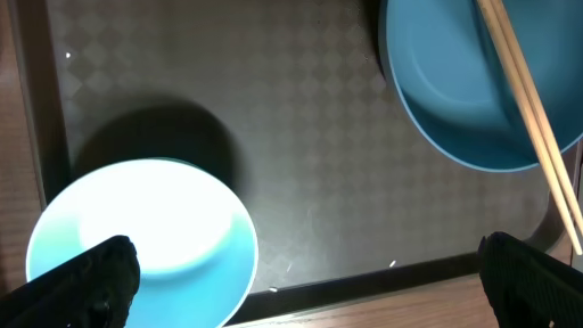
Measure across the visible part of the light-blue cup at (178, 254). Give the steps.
True size ≈ 11.6 cm
Endpoints: (57, 198), (250, 288)
Size in pixels = sqrt((250 - 57)^2 + (288 - 198)^2) = 213 px
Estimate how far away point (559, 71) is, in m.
0.296
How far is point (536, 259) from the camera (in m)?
0.074
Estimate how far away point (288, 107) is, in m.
0.257
